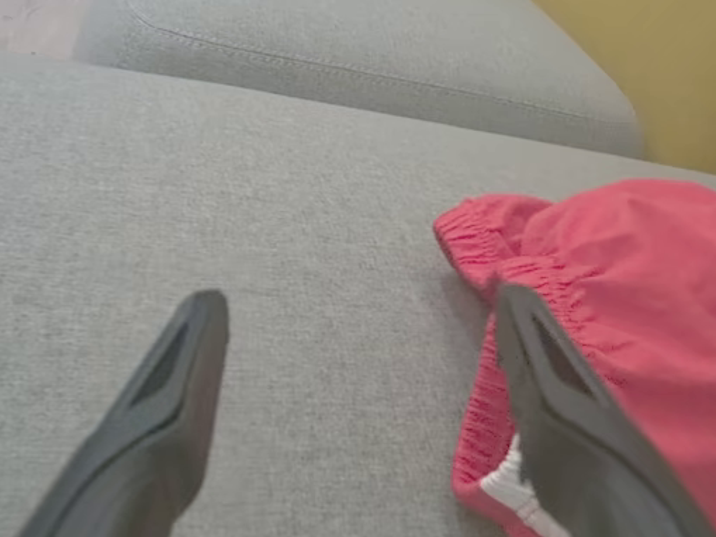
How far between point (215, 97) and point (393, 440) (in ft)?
0.83

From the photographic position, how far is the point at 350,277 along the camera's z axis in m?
0.28

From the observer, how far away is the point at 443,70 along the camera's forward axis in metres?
0.63

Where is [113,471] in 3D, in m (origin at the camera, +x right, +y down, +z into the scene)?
(-0.027, 0.022, 0.075)

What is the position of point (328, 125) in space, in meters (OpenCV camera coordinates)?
(-0.017, -0.083, 0.396)

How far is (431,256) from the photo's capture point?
0.30 meters

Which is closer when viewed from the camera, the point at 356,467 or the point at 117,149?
the point at 356,467

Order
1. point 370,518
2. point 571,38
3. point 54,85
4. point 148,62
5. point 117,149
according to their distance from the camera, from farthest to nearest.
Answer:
1. point 571,38
2. point 148,62
3. point 54,85
4. point 117,149
5. point 370,518

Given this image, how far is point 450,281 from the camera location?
0.956 ft

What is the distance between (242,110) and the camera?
0.39 meters

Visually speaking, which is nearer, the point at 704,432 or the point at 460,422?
the point at 704,432

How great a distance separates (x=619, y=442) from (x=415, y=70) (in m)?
0.58

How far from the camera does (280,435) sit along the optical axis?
0.688 feet

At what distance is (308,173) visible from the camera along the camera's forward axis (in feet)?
1.10

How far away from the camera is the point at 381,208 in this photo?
32.5 cm

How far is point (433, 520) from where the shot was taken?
20.3cm

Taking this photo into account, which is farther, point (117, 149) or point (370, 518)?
point (117, 149)

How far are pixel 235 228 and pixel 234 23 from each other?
1.140 ft

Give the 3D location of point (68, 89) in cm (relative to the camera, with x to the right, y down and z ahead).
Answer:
(-15.2, -9.4, 35.6)

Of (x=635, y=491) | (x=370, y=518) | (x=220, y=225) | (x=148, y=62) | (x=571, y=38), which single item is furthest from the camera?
(x=571, y=38)

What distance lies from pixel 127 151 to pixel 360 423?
172 millimetres

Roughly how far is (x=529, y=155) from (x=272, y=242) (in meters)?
0.22

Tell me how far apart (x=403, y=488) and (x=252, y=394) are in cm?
5.5
